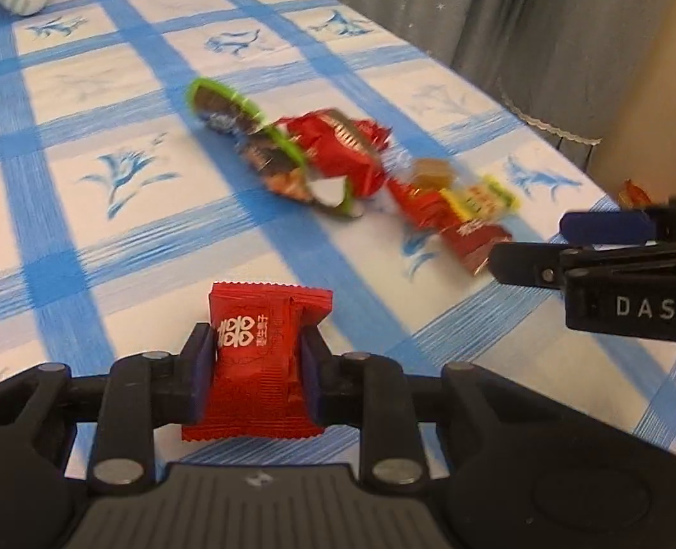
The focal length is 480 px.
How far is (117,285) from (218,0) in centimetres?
33.7

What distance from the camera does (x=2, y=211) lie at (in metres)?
0.202

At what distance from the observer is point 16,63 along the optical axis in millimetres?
281

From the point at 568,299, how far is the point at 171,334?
0.156 m

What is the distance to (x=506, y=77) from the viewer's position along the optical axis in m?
1.224

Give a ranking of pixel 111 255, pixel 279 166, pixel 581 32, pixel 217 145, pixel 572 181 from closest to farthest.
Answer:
pixel 111 255, pixel 279 166, pixel 217 145, pixel 572 181, pixel 581 32

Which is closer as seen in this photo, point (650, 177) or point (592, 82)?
point (592, 82)

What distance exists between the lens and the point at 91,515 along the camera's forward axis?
50 millimetres

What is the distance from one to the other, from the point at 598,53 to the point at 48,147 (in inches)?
48.03

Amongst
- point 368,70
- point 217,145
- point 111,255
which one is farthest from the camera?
point 368,70

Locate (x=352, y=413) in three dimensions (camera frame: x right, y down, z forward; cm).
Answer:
(0.4, 3.1, 10.3)

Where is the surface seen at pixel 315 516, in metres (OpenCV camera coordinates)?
(-0.002, 0.032, 0.057)

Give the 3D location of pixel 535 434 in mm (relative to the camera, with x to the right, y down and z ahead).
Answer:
(34, 27, 72)

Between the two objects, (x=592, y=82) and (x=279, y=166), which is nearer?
(x=279, y=166)

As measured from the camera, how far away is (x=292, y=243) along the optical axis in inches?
9.13

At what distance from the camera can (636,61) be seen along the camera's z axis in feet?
3.300

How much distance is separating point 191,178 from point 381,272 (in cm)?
11.3

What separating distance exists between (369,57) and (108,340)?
0.306m

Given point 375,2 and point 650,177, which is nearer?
point 375,2

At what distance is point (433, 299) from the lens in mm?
229

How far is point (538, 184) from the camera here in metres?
0.305

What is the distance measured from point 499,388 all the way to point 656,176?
156.3cm

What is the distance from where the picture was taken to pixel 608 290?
0.148m
